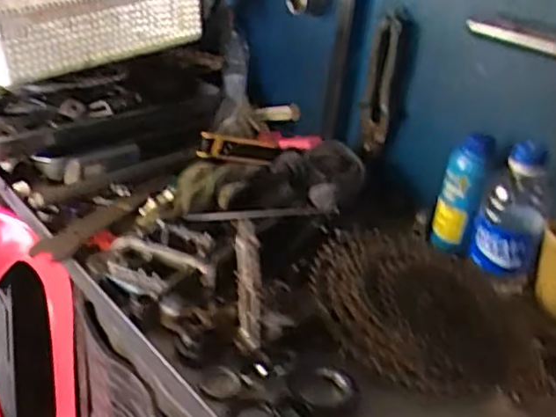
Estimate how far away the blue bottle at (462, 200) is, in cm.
68.3
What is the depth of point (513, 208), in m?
0.611
